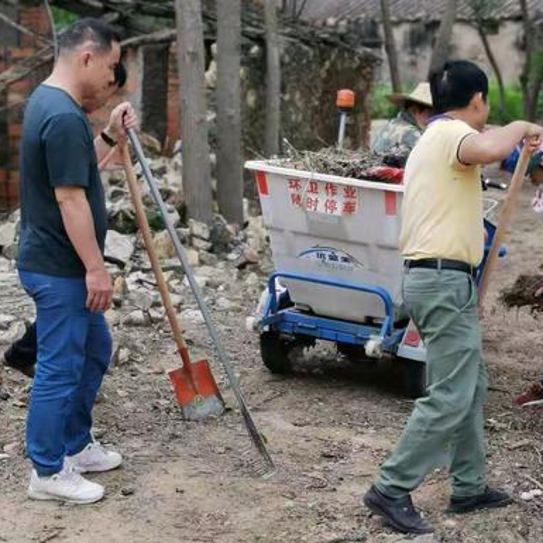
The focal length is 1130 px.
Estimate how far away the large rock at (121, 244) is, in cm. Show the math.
Opposite edges: (119, 232), (111, 261)
Real size ≈ 22.6 cm
Size in pixels = √((119 - 111)² + (261 - 232)²) = 30 px
Distance from the camera = focal length × real size / size in pixels = 1130 × 22.6 / 30 = 851.3 cm
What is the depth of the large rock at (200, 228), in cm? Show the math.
Opposite edges: (189, 229), (210, 229)
Real size ≈ 17.2 cm
Size in pixels = 210 - 189 = 21 px
Distance from the camera = focal length × real size / size in pixels = 1130 × 17.2 / 21 = 925.5 cm
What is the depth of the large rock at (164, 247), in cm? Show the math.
Opposite edges: (160, 231), (167, 259)
Real size ≈ 22.9 cm
Size in pixels = √((167 - 160)² + (259 - 231)²) = 29 px
Distance from the camera = focal length × real size / size in pixels = 1130 × 22.9 / 29 = 892.3 cm
